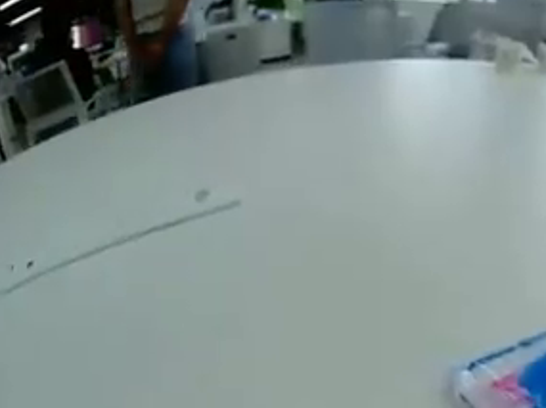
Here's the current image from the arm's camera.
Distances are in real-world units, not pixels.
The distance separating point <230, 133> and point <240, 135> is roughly 0.9 inches.
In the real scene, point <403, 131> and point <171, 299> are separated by 13.8 inches, point to point.
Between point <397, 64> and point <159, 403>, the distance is 34.9 inches.
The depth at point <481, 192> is 13.3 inches.
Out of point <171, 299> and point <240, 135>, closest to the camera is point <171, 299>.
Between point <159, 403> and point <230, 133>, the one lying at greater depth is point <230, 133>.
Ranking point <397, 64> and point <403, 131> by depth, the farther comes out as point <397, 64>.
